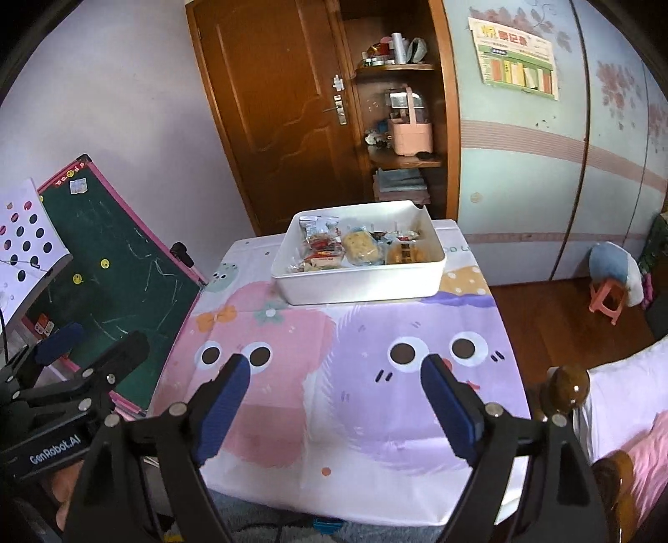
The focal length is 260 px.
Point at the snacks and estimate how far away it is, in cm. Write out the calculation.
Pixel: (361, 246)
Edge pixels: (344, 249), (378, 246)
Size in the image = sqrt((378 - 344)**2 + (249 - 246)**2) = 34 px
Real size ~ 6.9 cm
Depth = focal length * real size / size in the image = 260 * 6.9 / 34 = 52.8 cm
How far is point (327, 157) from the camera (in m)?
1.480
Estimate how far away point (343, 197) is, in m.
1.667
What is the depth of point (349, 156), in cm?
146.2
